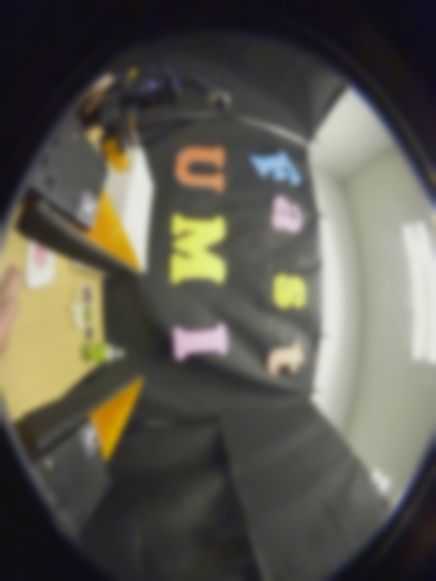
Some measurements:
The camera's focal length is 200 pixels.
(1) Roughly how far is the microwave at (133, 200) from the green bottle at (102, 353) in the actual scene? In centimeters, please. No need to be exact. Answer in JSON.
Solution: {"result_cm": 52}
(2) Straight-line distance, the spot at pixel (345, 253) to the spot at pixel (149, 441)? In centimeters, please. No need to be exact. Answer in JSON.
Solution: {"result_cm": 231}
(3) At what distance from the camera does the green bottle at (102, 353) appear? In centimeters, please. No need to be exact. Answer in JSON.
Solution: {"result_cm": 51}
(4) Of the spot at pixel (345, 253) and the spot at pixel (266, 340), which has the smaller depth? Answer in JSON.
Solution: {"result": "spot at pixel (266, 340)"}
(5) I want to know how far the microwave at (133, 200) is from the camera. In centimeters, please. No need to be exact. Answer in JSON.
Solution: {"result_cm": 54}
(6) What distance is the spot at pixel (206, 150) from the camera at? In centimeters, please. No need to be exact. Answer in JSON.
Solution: {"result_cm": 90}
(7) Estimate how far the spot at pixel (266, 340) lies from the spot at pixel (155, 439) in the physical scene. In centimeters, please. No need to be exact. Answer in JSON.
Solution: {"result_cm": 84}
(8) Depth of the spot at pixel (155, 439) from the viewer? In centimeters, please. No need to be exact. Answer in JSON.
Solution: {"result_cm": 68}
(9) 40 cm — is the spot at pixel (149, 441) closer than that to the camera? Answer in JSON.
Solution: {"result": false}
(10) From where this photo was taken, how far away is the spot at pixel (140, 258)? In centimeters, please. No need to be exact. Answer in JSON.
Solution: {"result_cm": 67}
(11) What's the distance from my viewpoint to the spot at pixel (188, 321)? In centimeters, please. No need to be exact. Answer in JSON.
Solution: {"result_cm": 91}
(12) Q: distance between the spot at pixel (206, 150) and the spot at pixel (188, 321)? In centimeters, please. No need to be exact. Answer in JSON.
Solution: {"result_cm": 96}
